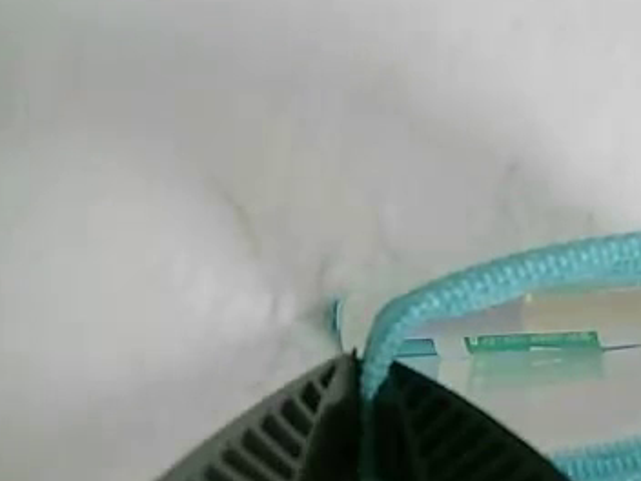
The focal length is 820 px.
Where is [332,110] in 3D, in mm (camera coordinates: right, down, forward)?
(5, -51, 320)

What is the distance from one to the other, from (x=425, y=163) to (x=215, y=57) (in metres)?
0.092

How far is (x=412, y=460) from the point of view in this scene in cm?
11.1

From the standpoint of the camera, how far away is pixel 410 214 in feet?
1.032

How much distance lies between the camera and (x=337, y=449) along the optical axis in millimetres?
122

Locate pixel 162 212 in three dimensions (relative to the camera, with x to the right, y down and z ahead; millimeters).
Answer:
(-59, -11, 321)

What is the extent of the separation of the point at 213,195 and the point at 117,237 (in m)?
0.039

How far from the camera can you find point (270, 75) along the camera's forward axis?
32.3 centimetres

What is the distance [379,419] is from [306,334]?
7.27 inches

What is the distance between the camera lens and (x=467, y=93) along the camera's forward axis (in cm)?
31.7

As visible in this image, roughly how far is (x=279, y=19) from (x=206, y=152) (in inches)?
2.35

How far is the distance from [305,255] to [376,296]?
0.102ft

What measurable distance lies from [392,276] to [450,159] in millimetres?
51

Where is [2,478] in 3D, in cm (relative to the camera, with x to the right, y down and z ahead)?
(-11.4, 8.5, 31.5)

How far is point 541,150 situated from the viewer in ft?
1.029

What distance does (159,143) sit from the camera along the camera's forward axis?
1.062 ft

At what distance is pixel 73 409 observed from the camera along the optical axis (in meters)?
0.317

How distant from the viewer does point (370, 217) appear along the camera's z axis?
316 mm
